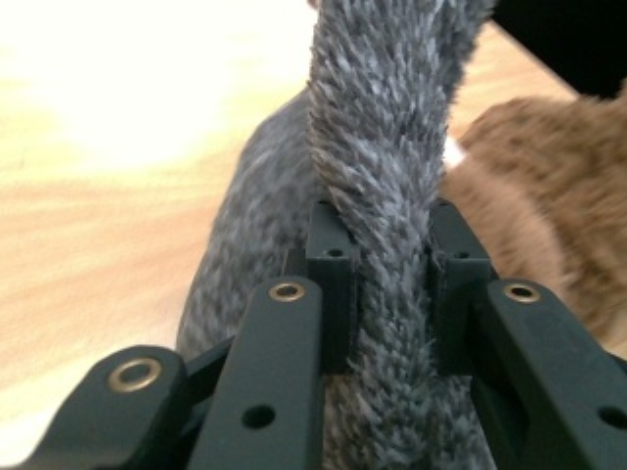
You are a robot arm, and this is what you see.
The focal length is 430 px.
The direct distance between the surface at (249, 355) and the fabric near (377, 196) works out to 43 mm.
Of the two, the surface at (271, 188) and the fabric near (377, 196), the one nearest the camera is the fabric near (377, 196).
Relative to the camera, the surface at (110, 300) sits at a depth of 212 mm.
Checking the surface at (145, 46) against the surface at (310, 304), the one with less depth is the surface at (310, 304).
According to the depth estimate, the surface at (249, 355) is 62 mm from the camera.
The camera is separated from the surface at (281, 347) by 63 mm.
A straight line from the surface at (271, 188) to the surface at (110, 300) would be 131 mm long.
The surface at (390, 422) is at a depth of 84 mm.
